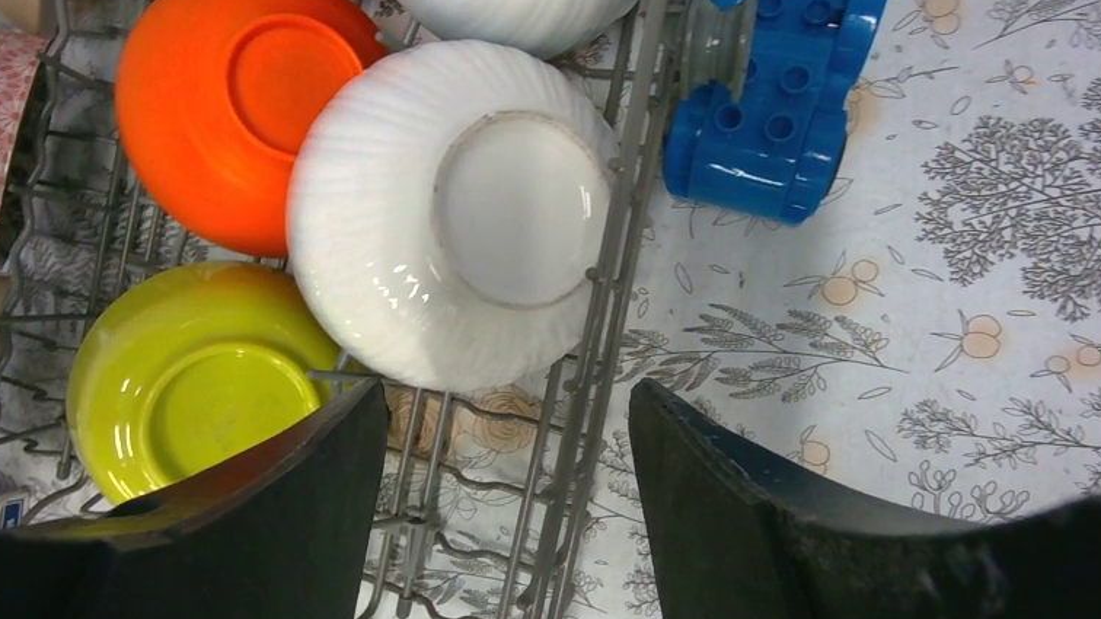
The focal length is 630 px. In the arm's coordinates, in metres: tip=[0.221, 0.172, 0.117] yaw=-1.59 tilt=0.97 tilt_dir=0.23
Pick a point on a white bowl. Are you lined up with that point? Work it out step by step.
White bowl: pixel (450, 188)
Spot straight below the gripper: (596, 375)
Offset right in the image ≈ -0.017 m
Offset up in the image ≈ 0.052 m
Image right, in the arm's axes = (cos(yaw), sin(yaw)) = (cos(-1.59), sin(-1.59)) = (-0.019, -1.000)
Image up, in the arm's axes = (-sin(yaw), cos(yaw)) = (1.000, -0.019)
Move = offset right × image right + offset up × image up = -0.017 × (-0.019, -1.000) + 0.052 × (1.000, -0.019) = (0.052, 0.016) m
Target = tip + move = (0.221, 0.172) + (0.052, 0.016) = (0.273, 0.188) m
Length of the move = √(0.052² + 0.016²) = 0.054 m
Lined up (within 0.02 m)? 0.054 ≥ 0.02, so no
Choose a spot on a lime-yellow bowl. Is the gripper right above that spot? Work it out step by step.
Lime-yellow bowl: pixel (201, 348)
Spot straight below the gripper: (596, 375)
Offset right in the image ≈ -0.114 m
Offset up in the image ≈ 0.011 m
Image right, in the arm's axes = (cos(yaw), sin(yaw)) = (cos(-1.59), sin(-1.59)) = (-0.019, -1.000)
Image up, in the arm's axes = (-sin(yaw), cos(yaw)) = (1.000, -0.019)
Move = offset right × image right + offset up × image up = -0.114 × (-0.019, -1.000) + 0.011 × (1.000, -0.019) = (0.013, 0.114) m
Target = tip + move = (0.221, 0.172) + (0.013, 0.114) = (0.234, 0.286) m
Length of the move = √(0.013² + 0.114²) = 0.115 m
Lined up (within 0.02 m)? 0.115 ≥ 0.02, so no
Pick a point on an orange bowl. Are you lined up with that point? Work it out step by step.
Orange bowl: pixel (248, 42)
Spot straight below the gripper: (596, 375)
Offset right in the image ≈ -0.094 m
Offset up in the image ≈ 0.108 m
Image right, in the arm's axes = (cos(yaw), sin(yaw)) = (cos(-1.59), sin(-1.59)) = (-0.019, -1.000)
Image up, in the arm's axes = (-sin(yaw), cos(yaw)) = (1.000, -0.019)
Move = offset right × image right + offset up × image up = -0.094 × (-0.019, -1.000) + 0.108 × (1.000, -0.019) = (0.110, 0.092) m
Target = tip + move = (0.221, 0.172) + (0.110, 0.092) = (0.331, 0.264) m
Length of the move = √(0.110² + 0.092²) = 0.143 m
Lined up (within 0.02 m)? 0.143 ≥ 0.02, so no
